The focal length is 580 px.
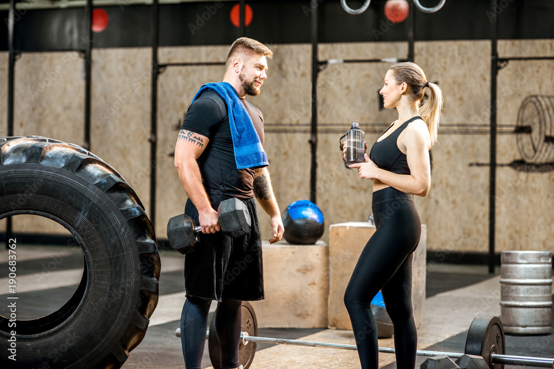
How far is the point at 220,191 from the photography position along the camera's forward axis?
2.30m

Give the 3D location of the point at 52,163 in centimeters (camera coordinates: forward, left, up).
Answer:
(214, 83, 8)

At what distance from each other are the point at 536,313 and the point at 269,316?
1747 millimetres

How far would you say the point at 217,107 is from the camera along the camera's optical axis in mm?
2246

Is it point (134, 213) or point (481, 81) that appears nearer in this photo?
point (134, 213)

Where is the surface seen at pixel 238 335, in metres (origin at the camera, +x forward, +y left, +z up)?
(2.49, 0.17, -0.65)

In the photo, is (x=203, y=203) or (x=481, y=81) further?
(x=481, y=81)

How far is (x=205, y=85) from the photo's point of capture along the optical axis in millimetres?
2279

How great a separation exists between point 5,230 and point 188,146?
24.4ft

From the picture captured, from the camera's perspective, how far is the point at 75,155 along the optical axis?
2172 mm

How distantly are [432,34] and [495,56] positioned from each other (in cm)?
85

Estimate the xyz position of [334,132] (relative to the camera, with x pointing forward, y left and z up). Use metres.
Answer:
(7.38, -0.73, 0.66)

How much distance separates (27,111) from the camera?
8328 mm

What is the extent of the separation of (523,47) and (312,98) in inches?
101

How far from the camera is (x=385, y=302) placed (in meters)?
2.24

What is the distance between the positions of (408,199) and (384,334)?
1.66m

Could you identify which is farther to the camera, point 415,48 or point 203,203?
point 415,48

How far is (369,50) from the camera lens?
7.25 meters

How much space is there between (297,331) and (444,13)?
486 centimetres

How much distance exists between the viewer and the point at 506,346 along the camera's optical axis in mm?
3463

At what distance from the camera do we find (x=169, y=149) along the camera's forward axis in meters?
7.76
